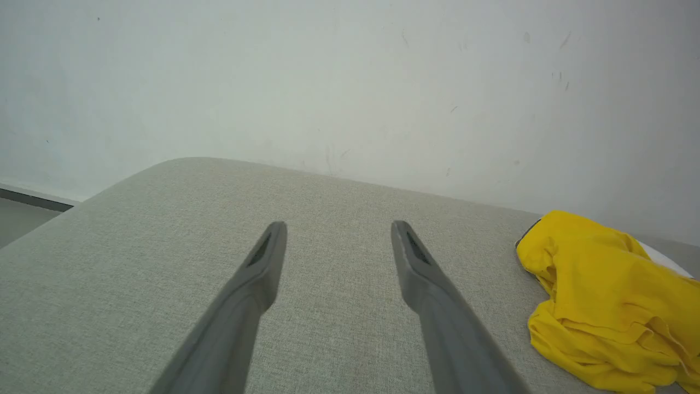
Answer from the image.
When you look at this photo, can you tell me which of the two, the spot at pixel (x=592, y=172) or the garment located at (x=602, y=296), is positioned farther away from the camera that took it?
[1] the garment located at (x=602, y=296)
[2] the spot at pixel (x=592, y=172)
[2]
